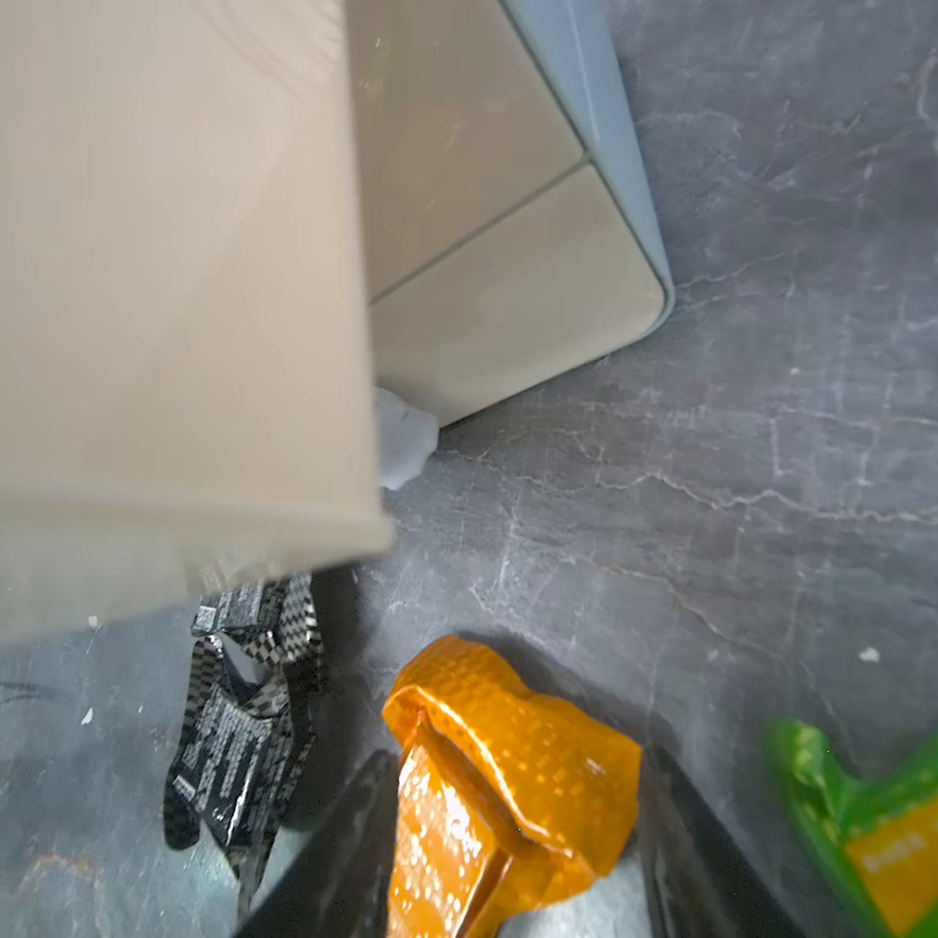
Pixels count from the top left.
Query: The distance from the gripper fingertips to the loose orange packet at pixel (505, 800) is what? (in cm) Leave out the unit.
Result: 2.1
